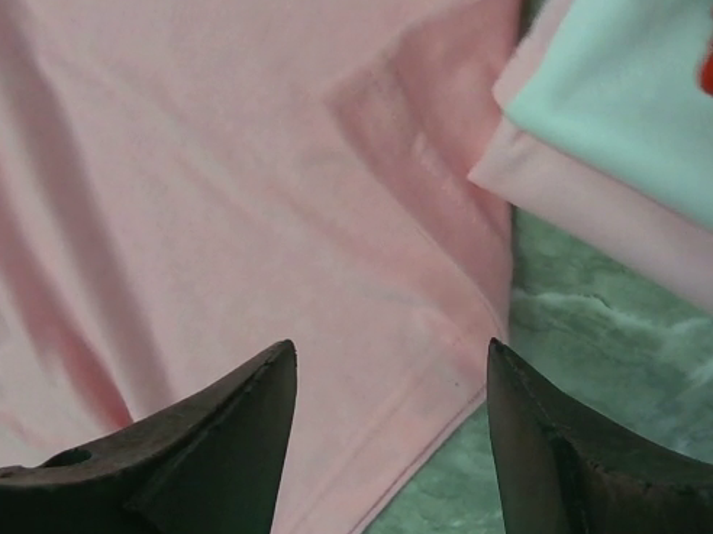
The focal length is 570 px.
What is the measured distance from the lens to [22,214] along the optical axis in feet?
0.85

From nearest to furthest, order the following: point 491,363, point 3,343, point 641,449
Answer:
point 641,449 → point 491,363 → point 3,343

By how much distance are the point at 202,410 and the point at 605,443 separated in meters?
0.07

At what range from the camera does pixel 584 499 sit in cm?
6.3

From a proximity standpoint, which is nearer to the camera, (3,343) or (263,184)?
(263,184)

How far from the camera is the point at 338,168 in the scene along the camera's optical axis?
0.646 ft

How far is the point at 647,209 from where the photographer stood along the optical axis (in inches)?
5.40

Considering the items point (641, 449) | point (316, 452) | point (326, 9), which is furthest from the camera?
point (316, 452)

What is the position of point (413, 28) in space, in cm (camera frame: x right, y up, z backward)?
(1.8, 7.2, -17.4)

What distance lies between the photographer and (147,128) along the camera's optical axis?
8.77 inches

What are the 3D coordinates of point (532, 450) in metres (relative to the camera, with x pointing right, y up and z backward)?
(0.028, -0.029, -0.087)

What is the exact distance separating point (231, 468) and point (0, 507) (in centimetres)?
5.3

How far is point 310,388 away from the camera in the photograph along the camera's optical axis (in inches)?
8.84

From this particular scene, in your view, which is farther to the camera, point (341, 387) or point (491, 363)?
point (341, 387)

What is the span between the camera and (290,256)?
0.698 ft

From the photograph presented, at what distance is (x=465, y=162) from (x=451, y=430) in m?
0.10

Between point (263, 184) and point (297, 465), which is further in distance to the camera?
point (297, 465)

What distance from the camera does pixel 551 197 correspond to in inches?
6.00

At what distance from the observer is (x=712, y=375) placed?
165 mm

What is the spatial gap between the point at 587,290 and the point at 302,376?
0.11m

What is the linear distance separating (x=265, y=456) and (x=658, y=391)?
12.8 cm

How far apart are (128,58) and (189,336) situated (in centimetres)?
10.9

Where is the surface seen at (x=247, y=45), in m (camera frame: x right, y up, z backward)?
(-0.037, 0.075, -0.198)
